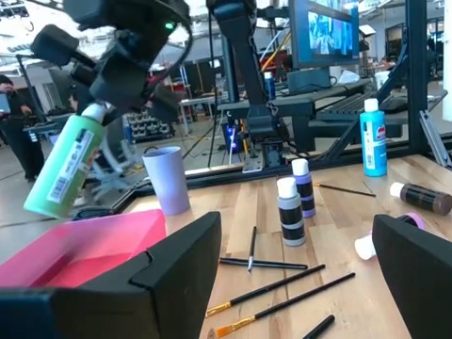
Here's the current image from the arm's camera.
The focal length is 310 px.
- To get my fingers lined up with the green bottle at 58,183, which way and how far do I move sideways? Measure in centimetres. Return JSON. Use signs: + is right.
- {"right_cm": -29.6}
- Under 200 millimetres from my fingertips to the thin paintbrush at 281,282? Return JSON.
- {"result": false}
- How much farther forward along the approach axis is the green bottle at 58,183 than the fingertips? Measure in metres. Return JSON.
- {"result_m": 0.280}
